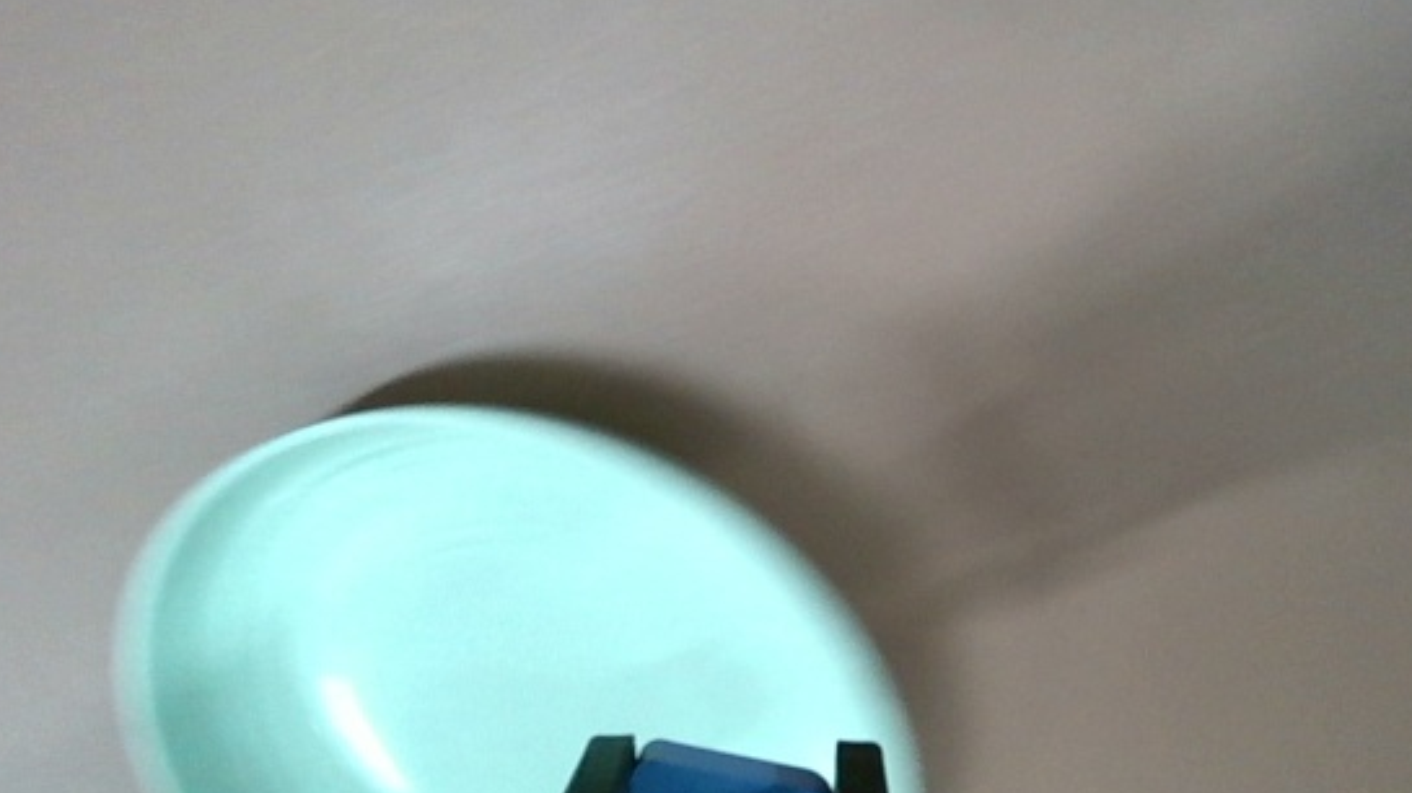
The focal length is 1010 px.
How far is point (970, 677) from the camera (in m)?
0.248
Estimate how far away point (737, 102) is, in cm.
20.4
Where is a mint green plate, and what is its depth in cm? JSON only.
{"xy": [387, 623], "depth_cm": 26.1}
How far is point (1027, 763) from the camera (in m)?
0.256
